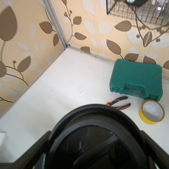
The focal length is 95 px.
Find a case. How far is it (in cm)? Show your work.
Pixel: (135, 78)
Edges: (134, 96), (141, 62)
Size in pixels = √((141 − 134)² + (96 − 62)²) = 35 px
Real size ≈ 18.1 cm
Distance from the camera = focal length × real size ÷ size in pixels = 95 × 18.1 ÷ 35 = 49.1 cm
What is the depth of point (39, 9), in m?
0.569
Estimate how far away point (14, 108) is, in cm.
54.3
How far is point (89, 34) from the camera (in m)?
0.603
